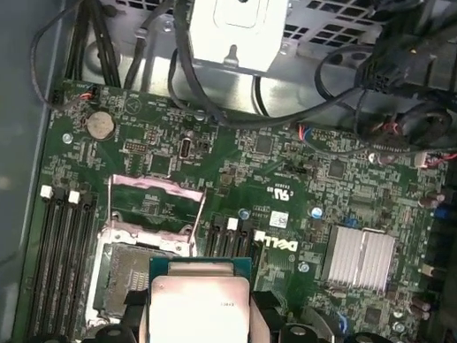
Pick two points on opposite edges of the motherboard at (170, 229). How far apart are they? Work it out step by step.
Real span ≈ 30.7 cm
Edge pixels: (34, 209), (423, 268)
Span in the image = √((423 - 34)² + (268 - 209)²) = 393 px
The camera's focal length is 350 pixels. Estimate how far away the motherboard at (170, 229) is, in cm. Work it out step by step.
Depth = focal length · real span / span in the image = 350 · 30.7 / 393 = 27.3 cm
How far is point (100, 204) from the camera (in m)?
0.270
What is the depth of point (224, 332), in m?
0.147
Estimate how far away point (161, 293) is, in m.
0.145
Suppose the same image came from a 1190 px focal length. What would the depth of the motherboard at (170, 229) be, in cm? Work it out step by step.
Depth = focal length · real span / span in the image = 1190 · 30.7 / 393 = 93.0 cm
